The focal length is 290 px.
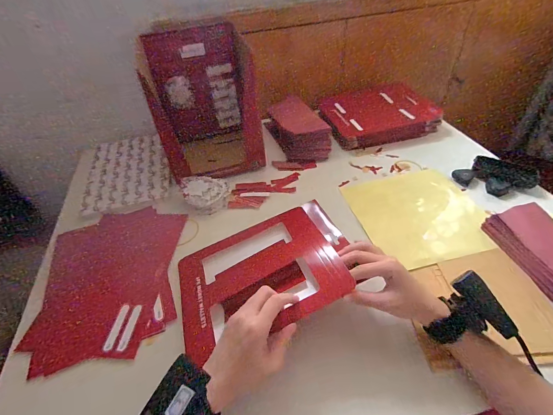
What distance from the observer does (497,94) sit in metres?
1.247

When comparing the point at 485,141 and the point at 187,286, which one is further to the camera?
the point at 485,141

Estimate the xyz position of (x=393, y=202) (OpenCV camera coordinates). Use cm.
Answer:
(23.3, -0.9, 56.7)

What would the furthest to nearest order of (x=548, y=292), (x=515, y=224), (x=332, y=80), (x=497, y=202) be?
(x=332, y=80) > (x=497, y=202) > (x=515, y=224) > (x=548, y=292)

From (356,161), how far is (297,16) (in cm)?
38.1

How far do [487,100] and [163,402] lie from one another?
161.1 cm

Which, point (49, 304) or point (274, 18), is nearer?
point (49, 304)

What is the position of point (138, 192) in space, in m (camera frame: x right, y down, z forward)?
(-0.288, -0.032, 0.596)

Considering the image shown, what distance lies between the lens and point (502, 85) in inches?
48.07

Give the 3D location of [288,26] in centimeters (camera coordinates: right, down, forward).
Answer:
(2.9, -44.1, 69.5)

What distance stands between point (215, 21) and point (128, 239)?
0.508m

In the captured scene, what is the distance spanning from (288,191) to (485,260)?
35.6 cm

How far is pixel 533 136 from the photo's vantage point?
1.187 m

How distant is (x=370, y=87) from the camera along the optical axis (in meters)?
0.747

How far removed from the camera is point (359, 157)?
0.666 m

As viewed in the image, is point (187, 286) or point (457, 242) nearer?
point (187, 286)

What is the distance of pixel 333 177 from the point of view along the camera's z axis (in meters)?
0.623

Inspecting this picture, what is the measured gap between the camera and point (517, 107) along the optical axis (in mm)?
1204

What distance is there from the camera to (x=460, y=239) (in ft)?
1.584

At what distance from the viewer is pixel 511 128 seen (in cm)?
124.0

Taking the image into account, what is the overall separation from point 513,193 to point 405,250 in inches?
10.74

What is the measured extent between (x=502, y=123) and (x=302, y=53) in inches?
42.53

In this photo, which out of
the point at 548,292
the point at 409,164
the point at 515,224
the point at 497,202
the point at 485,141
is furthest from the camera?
the point at 485,141
